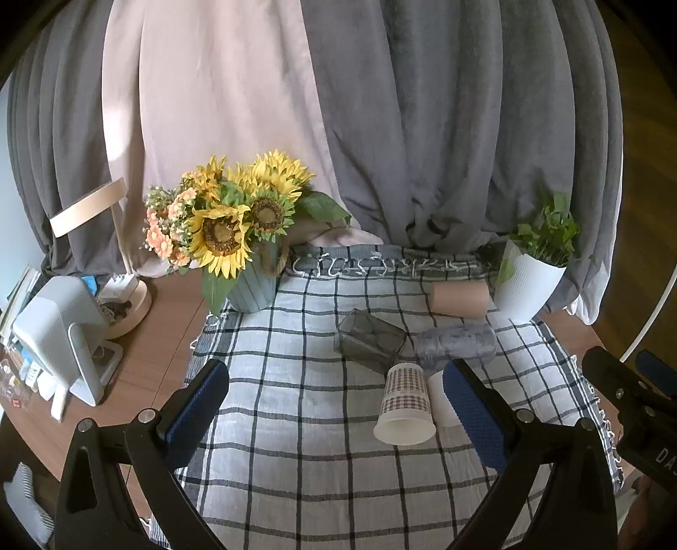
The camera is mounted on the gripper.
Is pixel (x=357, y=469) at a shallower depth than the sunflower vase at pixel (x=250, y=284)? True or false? True
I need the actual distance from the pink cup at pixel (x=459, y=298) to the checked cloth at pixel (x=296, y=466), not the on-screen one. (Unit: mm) 373
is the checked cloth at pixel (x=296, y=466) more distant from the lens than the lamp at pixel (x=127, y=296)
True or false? False
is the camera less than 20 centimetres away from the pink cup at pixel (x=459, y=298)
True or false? False
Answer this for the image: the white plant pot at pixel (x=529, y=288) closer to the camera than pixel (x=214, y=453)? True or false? False
